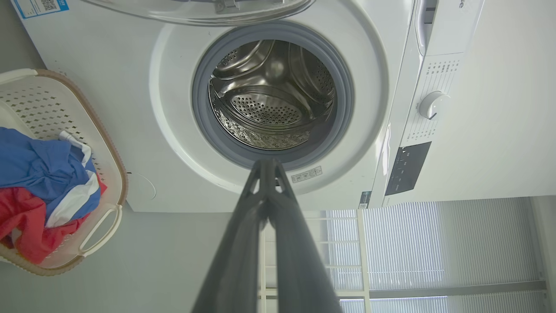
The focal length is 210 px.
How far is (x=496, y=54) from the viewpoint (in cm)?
39.4

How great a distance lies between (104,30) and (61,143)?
0.747 ft

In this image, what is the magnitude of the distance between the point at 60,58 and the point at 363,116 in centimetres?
63.5

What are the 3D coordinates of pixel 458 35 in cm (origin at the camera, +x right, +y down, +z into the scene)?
(33.5, -21.4, 37.1)

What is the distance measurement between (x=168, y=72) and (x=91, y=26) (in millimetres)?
149

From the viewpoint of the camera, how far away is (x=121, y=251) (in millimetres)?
635

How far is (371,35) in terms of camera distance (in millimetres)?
372

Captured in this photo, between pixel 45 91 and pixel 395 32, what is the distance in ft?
2.054

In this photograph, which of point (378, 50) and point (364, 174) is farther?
point (364, 174)

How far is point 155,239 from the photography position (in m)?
0.796

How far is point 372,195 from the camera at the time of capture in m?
0.577

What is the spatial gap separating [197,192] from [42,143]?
33.2cm

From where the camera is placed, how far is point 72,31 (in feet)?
1.230

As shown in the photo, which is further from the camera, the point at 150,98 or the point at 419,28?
the point at 150,98

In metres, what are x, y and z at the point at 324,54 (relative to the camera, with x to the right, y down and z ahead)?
(0.092, -0.184, 0.401)

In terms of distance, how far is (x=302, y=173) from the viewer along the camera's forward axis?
0.561 m

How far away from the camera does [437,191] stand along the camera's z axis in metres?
0.606

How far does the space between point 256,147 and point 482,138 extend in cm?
57.2

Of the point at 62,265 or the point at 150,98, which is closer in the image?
the point at 62,265

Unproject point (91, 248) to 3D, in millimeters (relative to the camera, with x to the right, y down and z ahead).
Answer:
(-339, 178, 373)

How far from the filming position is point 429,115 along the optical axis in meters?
0.440
